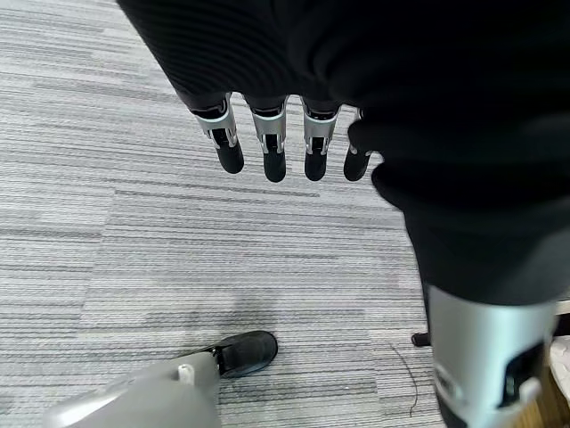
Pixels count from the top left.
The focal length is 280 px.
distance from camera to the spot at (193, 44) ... 7.6 cm
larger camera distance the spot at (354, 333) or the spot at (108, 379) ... the spot at (354, 333)
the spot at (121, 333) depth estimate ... 49.1 cm
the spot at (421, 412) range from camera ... 52.0 cm
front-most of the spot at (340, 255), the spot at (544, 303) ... the spot at (544, 303)
